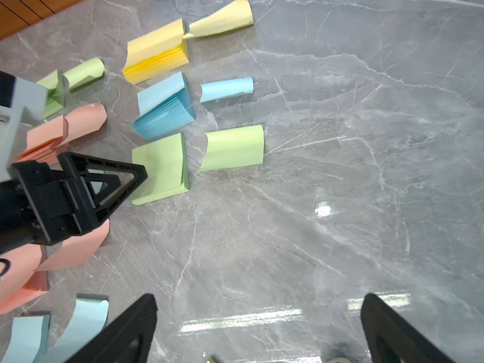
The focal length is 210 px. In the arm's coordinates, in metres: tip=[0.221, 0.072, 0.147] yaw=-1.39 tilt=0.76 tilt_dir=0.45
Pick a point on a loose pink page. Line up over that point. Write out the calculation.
Loose pink page: pixel (74, 248)
Spot straight below the gripper: (291, 270)
Gap right in the picture ≈ -0.293 m
Gap up in the picture ≈ 0.016 m
Picture right, in the arm's axes = (cos(yaw), sin(yaw)) = (cos(-1.39), sin(-1.39)) = (0.180, -0.984)
Picture up, in the arm's axes = (-sin(yaw), cos(yaw)) = (0.984, 0.180)
Move = gap right · picture right + gap up · picture up = -0.293 · (0.180, -0.984) + 0.016 · (0.984, 0.180) = (-0.037, 0.291) m
Target = tip + move = (0.221, 0.072) + (-0.037, 0.291) = (0.184, 0.363) m
Length of the move = √((-0.037)² + 0.291²) = 0.293 m
Lined up already (within 0.02 m)? 0.293 ≥ 0.02, so no
